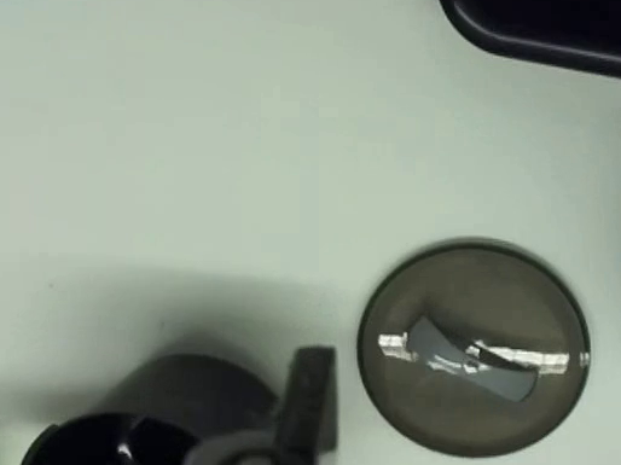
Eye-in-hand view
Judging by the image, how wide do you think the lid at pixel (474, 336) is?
11.1 cm
